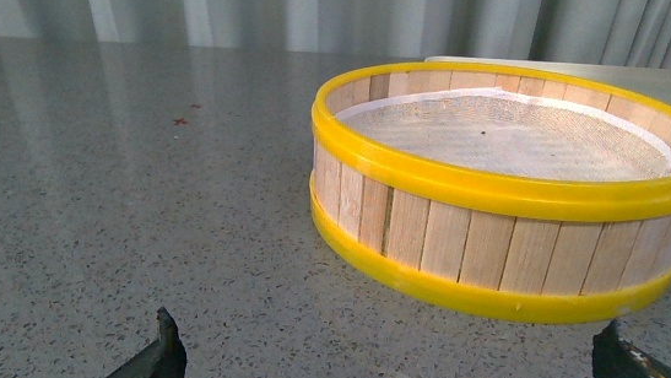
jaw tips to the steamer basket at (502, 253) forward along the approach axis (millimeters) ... 97
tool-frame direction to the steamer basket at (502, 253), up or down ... down
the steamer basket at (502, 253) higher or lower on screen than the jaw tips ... higher
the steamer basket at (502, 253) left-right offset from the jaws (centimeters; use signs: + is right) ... 5.8
